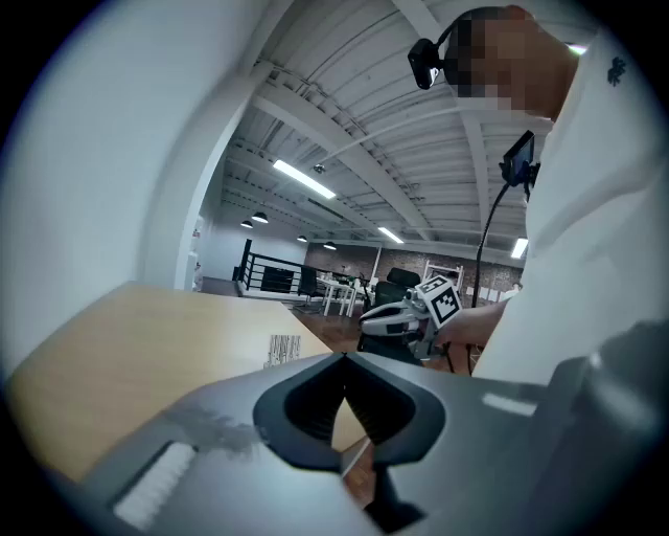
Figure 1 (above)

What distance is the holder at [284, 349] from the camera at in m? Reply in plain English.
The distance between the lens and the holder at [284, 349] is 0.40 m.
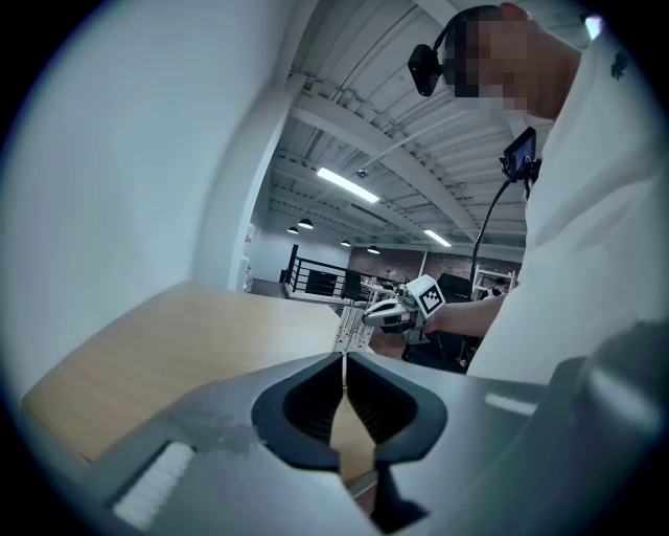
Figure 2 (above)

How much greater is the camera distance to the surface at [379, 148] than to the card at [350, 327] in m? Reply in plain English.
In this image, the surface at [379, 148] is behind the card at [350, 327] by roughly 1.36 m.
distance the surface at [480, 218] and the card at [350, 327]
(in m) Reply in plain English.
distance from the surface at [480, 218] to the card at [350, 327] is roughly 4.50 m
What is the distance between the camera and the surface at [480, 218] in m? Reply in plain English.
In this image, the depth of the surface at [480, 218] is roughly 2.95 m.
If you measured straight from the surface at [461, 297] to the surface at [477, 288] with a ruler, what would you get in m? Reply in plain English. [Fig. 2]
A straight line from the surface at [461, 297] to the surface at [477, 288] would be 3.49 m long.
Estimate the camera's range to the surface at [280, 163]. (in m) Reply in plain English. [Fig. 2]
By my estimate, the surface at [280, 163] is 3.03 m from the camera.
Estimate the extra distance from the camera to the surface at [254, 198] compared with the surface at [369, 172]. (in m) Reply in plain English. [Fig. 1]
Along the optical axis, the surface at [254, 198] is offset behind the surface at [369, 172] by 2.20 m.
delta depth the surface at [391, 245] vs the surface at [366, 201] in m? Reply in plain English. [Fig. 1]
How much farther the surface at [391, 245] is than the surface at [366, 201] from the camera: 0.88 m.
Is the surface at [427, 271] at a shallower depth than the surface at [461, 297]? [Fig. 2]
no
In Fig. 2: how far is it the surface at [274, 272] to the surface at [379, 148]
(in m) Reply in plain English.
distance from the surface at [274, 272] to the surface at [379, 148] is roughly 4.44 m
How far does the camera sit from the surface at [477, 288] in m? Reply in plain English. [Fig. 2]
Seen from the camera, the surface at [477, 288] lies at a depth of 3.50 m.
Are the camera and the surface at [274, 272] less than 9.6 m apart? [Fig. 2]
yes
